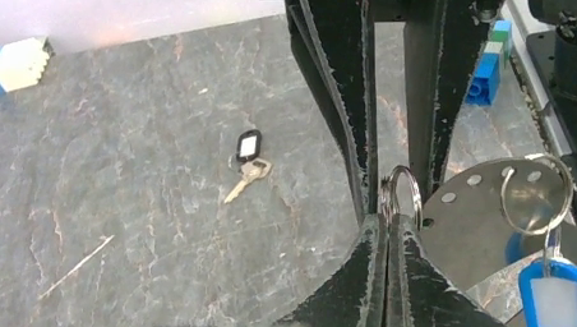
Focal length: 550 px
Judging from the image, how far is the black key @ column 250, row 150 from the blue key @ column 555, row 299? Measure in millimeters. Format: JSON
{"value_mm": 388}

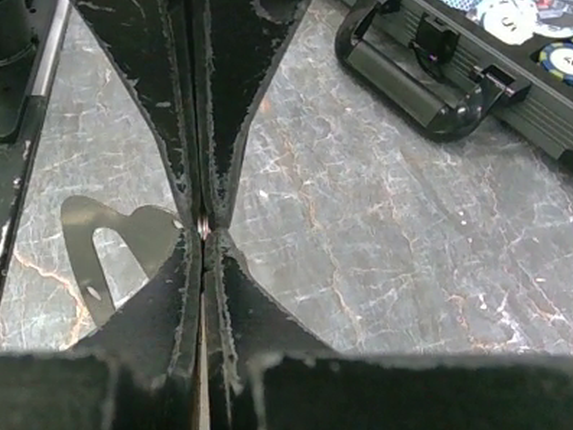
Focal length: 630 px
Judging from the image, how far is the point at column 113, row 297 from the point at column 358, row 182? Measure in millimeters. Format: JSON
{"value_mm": 182}

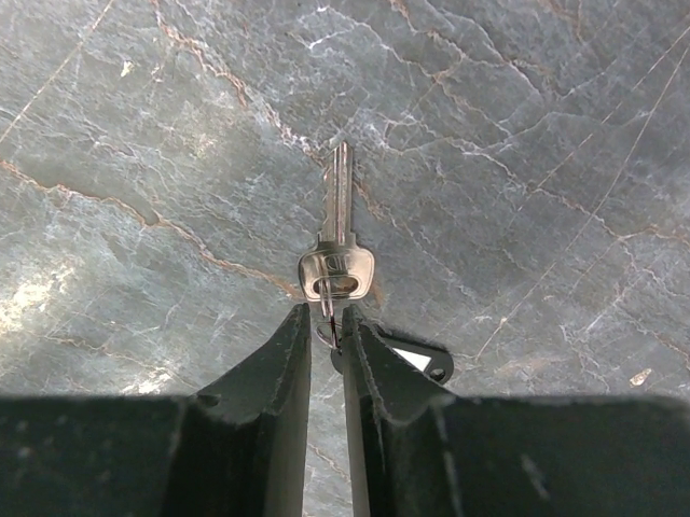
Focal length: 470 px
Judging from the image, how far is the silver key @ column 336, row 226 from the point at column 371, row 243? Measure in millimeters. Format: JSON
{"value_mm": 13}

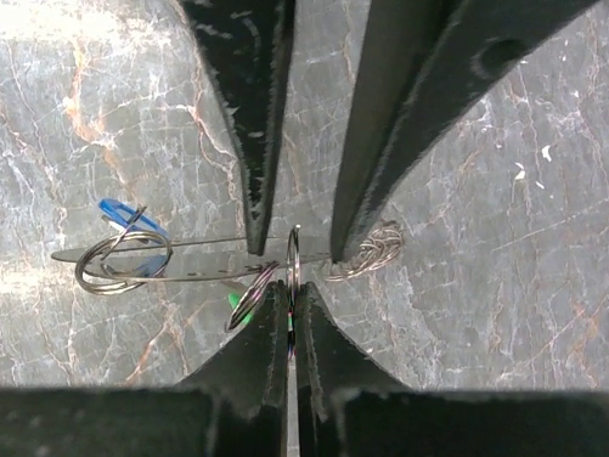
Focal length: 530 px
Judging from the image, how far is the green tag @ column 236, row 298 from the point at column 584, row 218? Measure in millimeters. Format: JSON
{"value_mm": 255}

